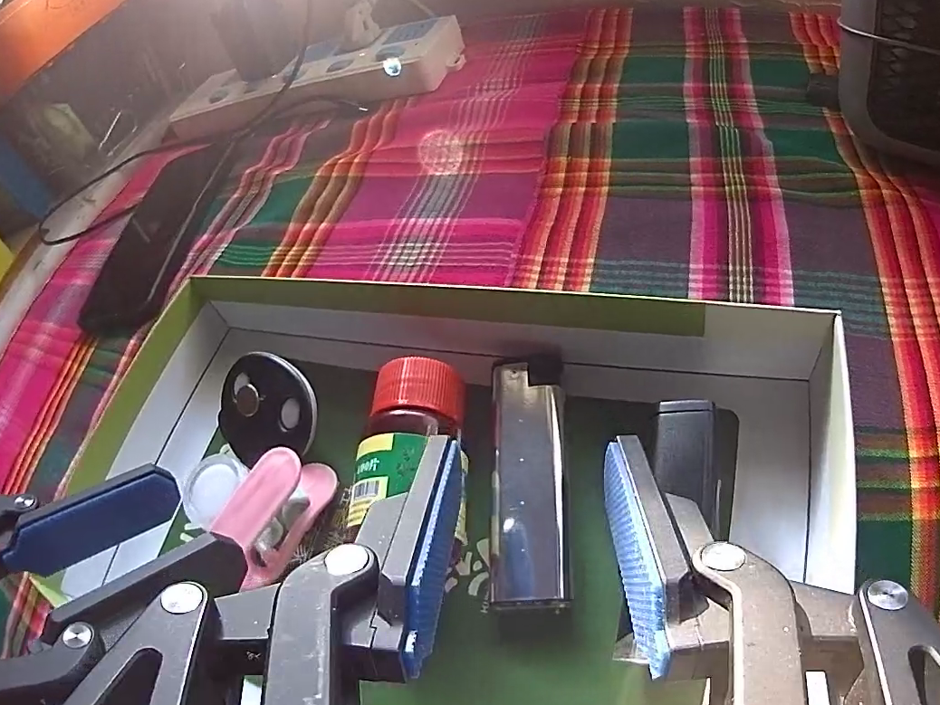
How far is the red-capped bottle from where the picture was taken?
A) 14.4cm
B) 7.6cm
A
Width of the lighter please.
2.0cm
From the dark block near (690, 443), how far is the box near (825, 429)?
A) 7.2cm
B) 4.1cm
B
At what distance from the camera does the box appear?
A) 29.4cm
B) 19.8cm
C) 13.3cm
D) 8.9cm
C
